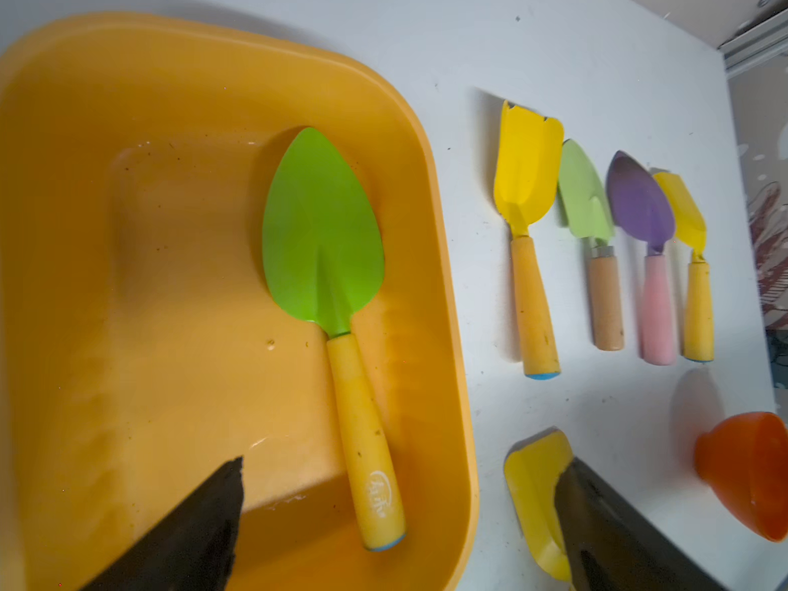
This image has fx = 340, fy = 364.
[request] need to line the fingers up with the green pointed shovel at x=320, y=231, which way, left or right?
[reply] Confirmed: left.
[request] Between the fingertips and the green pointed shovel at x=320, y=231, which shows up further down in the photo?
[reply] The fingertips are further down in the photo.
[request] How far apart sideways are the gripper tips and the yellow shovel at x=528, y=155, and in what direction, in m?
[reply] Probably 0.101 metres right.
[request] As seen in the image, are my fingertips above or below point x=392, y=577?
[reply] In the image, the fingertips are above point x=392, y=577.
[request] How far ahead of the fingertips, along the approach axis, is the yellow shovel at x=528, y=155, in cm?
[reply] Roughly 22.6 centimetres.
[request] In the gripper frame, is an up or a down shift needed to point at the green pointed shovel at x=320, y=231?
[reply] Move up.
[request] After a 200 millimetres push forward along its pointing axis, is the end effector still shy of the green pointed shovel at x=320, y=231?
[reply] no
